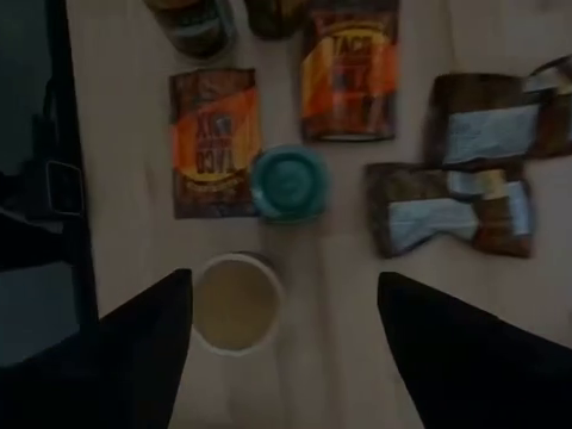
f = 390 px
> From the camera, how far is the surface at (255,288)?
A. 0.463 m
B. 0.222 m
B. 0.222 m
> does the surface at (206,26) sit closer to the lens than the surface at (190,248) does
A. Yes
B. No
A. Yes
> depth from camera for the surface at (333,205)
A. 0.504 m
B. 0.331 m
B. 0.331 m
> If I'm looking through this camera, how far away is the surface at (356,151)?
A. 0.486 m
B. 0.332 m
B. 0.332 m
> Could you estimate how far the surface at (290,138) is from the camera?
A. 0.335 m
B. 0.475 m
A. 0.335 m
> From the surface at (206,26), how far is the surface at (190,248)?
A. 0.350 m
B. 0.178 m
B. 0.178 m
